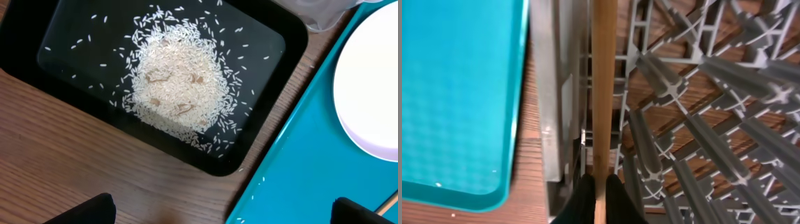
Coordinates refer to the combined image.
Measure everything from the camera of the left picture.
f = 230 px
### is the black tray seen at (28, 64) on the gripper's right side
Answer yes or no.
no

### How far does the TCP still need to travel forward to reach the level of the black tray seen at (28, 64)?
184 mm forward.

